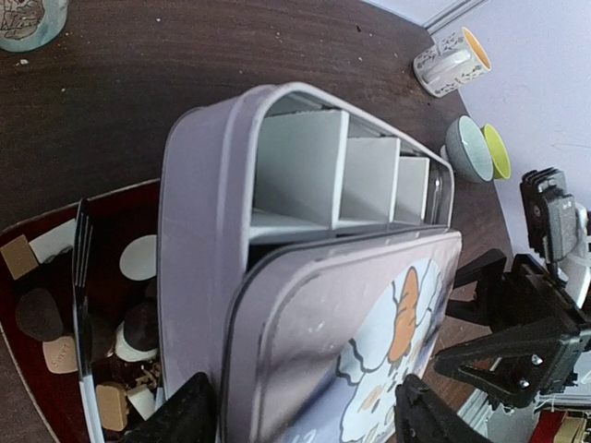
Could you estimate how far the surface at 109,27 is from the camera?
21.1 cm, roughly.

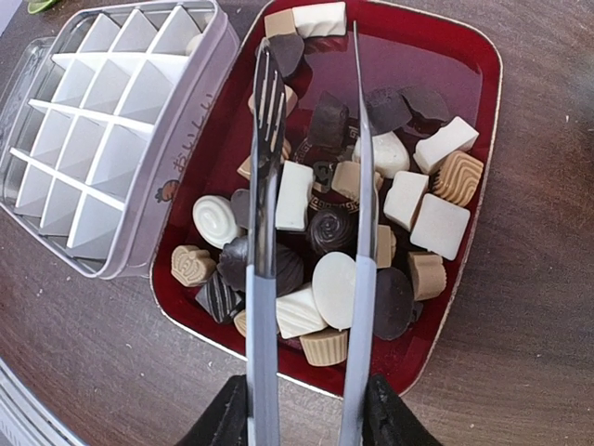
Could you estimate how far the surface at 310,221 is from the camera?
17.2 cm, roughly.

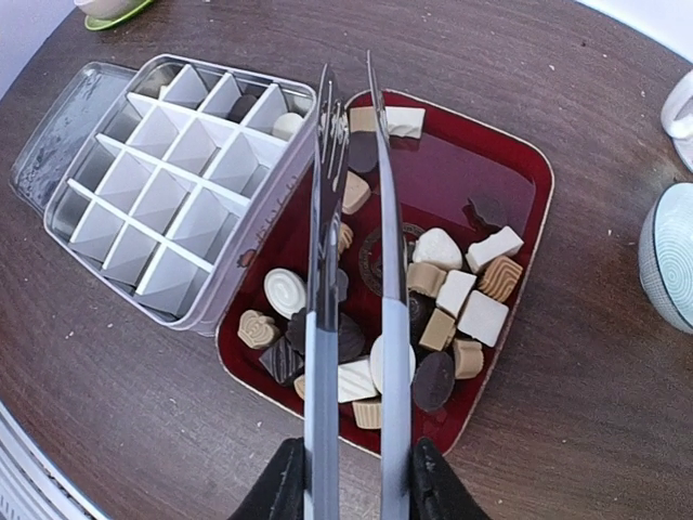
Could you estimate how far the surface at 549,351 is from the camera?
22.2 cm, roughly.

